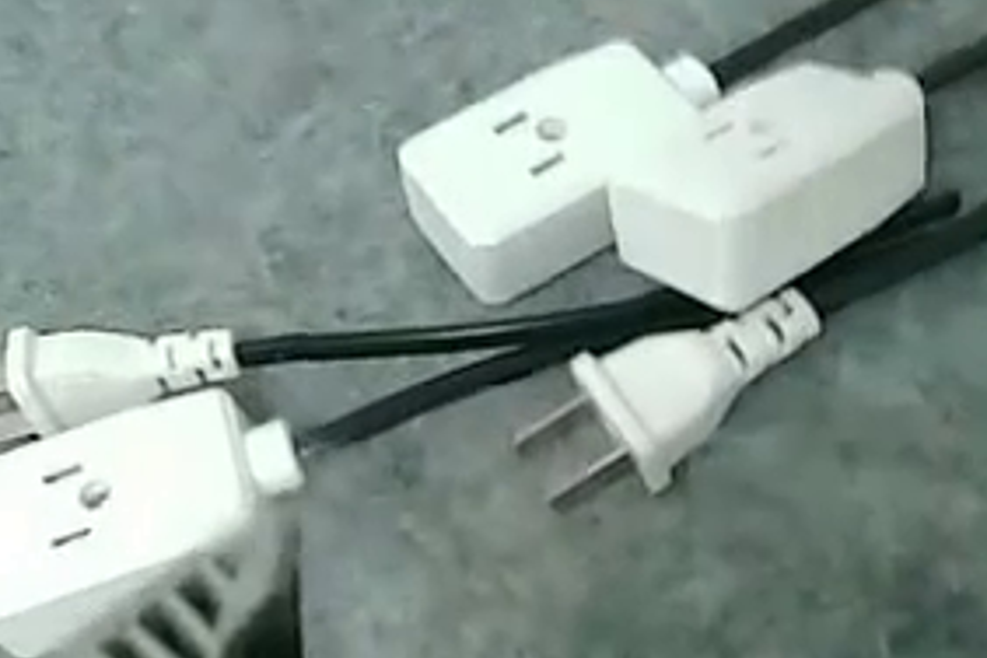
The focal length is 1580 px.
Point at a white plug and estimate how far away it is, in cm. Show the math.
Location: (512, 176)
Opposite edges: (424, 237), (716, 86)
Size in the image = √((716 − 424)² + (237 − 86)²) = 329 px
Real size ≈ 5.7 cm
Depth = focal length × real size ÷ size in the image = 1580 × 5.7 ÷ 329 = 27.4 cm
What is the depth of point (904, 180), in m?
0.257
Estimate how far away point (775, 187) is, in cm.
24.3
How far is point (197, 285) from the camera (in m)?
0.293
